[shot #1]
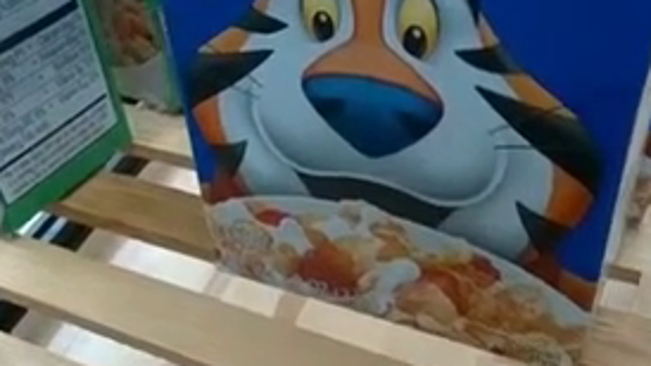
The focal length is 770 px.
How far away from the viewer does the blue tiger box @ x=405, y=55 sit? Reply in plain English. It's 4.2 inches away.
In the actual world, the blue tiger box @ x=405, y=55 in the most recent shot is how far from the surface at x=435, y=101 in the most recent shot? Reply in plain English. My estimate is 0.3 inches.
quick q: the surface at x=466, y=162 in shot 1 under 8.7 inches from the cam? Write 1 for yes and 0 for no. 1
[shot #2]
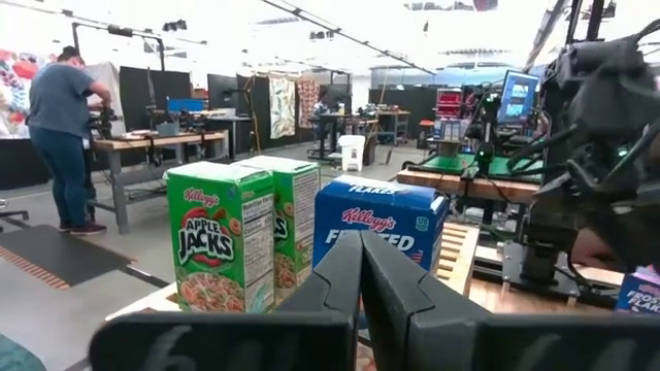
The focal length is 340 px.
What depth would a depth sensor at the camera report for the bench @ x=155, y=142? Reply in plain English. The camera is 124.5 inches from the bench @ x=155, y=142.
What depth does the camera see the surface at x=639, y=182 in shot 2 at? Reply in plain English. The surface at x=639, y=182 in shot 2 sits about 13.1 inches away.
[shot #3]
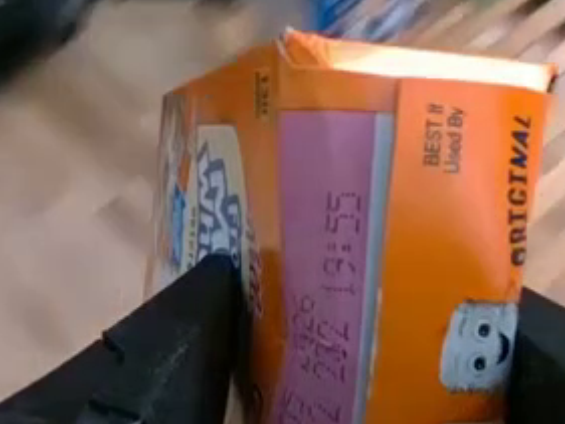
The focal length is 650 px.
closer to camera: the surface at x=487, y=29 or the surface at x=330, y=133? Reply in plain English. The nearer one is the surface at x=330, y=133.
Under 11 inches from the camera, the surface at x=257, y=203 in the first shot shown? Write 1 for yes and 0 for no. 1
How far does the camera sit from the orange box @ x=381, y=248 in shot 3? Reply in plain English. It's 3.0 inches away.
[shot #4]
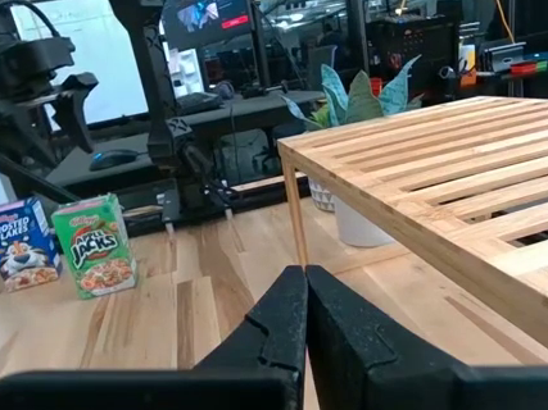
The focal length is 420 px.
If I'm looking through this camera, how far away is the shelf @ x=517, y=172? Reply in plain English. Maybe 9.3 inches.
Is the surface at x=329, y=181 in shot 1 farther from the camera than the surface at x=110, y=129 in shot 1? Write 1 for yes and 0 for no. 0
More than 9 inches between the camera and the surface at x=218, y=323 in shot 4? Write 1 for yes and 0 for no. 1
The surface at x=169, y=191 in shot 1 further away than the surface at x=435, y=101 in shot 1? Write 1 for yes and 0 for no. 1
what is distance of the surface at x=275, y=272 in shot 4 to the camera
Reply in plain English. The depth is 21.0 inches.
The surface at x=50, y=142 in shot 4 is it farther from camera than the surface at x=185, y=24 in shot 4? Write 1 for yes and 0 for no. 0
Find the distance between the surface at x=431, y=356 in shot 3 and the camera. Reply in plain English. The depth is 3.0 inches.
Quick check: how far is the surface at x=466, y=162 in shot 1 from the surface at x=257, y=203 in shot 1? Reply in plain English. Around 1.6 inches.
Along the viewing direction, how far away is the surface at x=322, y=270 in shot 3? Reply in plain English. The surface at x=322, y=270 in shot 3 sits about 3.0 inches away.
